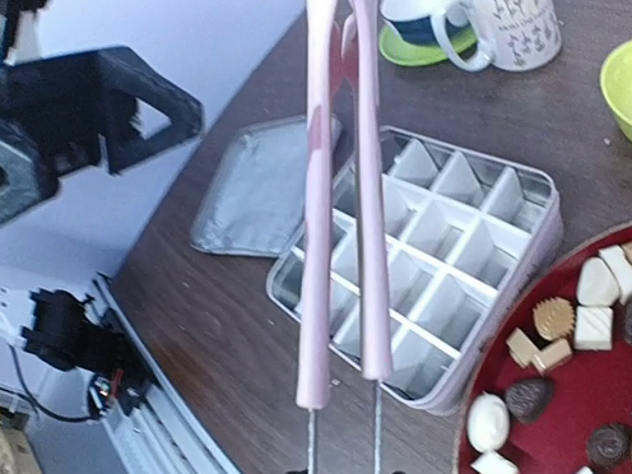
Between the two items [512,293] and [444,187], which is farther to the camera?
[444,187]

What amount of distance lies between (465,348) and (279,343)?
20.4 centimetres

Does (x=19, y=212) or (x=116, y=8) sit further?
(x=116, y=8)

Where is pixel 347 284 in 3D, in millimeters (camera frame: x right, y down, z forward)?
(24, 36, 327)

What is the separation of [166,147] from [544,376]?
264 millimetres

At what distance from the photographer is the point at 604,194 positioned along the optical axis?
0.284 meters

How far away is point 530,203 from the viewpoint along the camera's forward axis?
31.2cm

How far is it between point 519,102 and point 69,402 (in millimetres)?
743

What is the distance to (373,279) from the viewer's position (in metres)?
0.082

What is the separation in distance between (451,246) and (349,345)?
111 mm

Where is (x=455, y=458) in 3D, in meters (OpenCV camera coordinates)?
(0.088, 0.140, 0.239)

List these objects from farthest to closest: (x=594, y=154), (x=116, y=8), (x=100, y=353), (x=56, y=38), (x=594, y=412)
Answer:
(x=116, y=8), (x=56, y=38), (x=100, y=353), (x=594, y=154), (x=594, y=412)

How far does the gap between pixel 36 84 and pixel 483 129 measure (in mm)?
361

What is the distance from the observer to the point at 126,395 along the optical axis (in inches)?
19.15

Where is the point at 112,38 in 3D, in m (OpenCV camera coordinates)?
(-0.331, -0.322, 0.601)

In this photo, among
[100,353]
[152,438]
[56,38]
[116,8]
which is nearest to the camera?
[152,438]

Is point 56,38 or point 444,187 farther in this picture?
point 56,38

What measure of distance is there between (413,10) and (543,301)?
36.9 centimetres

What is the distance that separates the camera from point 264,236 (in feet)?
1.575

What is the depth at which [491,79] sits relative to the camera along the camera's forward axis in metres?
0.405

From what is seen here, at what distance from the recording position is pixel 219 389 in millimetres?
419

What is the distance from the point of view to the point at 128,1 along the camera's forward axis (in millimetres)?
595

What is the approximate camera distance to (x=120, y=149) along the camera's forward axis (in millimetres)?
201
